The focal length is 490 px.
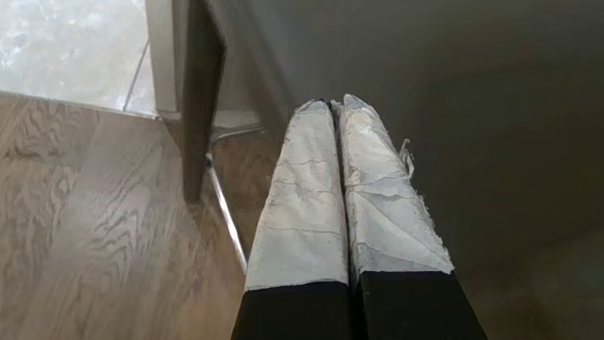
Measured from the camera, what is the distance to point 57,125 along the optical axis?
0.906 m

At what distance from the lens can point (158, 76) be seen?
2.892ft

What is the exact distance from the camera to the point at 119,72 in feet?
3.257

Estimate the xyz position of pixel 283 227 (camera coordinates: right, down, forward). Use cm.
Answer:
(-0.3, 1.1, 9.9)

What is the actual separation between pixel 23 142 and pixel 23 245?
20.0 cm

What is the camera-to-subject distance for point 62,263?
791 millimetres

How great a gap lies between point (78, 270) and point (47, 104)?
342 mm

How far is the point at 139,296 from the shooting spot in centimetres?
79.0

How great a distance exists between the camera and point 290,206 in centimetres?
10.4

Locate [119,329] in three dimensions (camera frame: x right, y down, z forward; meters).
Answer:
(-0.280, 0.245, 0.760)

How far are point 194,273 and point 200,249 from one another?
0.043 meters

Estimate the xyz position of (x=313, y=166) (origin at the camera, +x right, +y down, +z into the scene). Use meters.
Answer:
(0.003, -0.001, 0.114)

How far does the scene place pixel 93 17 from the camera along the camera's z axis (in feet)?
3.449

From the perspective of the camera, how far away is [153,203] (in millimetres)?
870

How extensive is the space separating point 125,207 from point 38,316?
0.213 metres

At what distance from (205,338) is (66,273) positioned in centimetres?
24.6

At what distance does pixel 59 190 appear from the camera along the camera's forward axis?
84.8 cm
